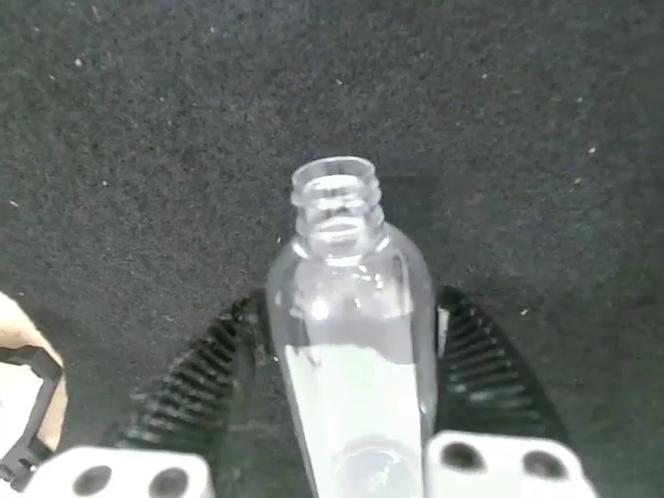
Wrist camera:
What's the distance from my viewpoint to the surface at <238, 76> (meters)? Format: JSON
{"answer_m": 0.116}
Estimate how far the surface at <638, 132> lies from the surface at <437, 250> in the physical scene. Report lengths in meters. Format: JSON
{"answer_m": 0.053}
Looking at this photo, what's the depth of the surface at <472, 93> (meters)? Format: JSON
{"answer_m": 0.108}
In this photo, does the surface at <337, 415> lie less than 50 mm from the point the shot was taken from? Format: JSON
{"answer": false}
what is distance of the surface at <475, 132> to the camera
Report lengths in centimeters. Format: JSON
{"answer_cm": 11.2}
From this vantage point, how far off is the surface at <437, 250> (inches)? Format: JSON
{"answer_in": 5.1}
